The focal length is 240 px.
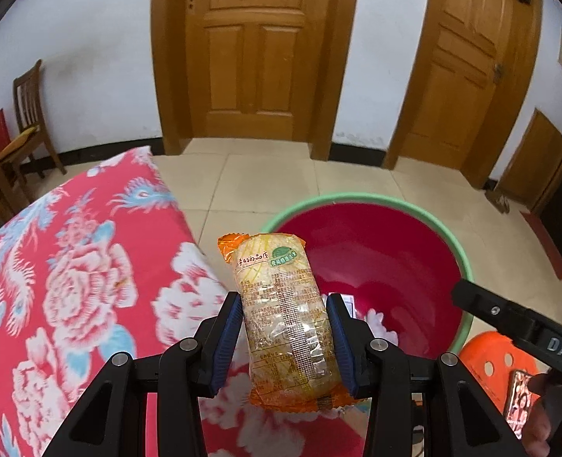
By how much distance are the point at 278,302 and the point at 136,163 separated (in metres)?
0.307

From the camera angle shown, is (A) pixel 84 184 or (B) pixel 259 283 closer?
(B) pixel 259 283

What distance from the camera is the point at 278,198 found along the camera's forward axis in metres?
1.111

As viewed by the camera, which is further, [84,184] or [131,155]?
[131,155]

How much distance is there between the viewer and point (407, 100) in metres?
1.046

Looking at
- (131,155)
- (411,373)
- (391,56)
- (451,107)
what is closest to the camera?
(411,373)

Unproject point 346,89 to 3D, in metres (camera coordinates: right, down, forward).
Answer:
(0.329, -0.714, 1.046)

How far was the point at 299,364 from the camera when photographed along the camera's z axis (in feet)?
0.298

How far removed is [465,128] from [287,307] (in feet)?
6.465

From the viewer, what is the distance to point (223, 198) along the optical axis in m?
1.088

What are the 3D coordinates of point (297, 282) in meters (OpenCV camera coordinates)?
(0.008, 0.026, 0.115)

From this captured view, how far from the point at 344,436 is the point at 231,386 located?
0.081 metres

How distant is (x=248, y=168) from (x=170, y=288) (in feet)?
3.778

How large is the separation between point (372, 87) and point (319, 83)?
0.966 ft

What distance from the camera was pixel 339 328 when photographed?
89mm

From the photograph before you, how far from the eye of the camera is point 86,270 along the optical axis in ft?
0.556

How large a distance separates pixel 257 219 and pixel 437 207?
3.376ft

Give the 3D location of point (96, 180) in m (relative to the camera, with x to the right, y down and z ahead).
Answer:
(-0.265, -0.071, 0.264)

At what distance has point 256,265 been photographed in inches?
4.72

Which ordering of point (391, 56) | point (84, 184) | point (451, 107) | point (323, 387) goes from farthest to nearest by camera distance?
1. point (451, 107)
2. point (391, 56)
3. point (84, 184)
4. point (323, 387)

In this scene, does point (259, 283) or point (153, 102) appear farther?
point (153, 102)

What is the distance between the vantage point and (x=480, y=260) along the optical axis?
0.937 meters

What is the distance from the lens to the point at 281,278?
115 mm
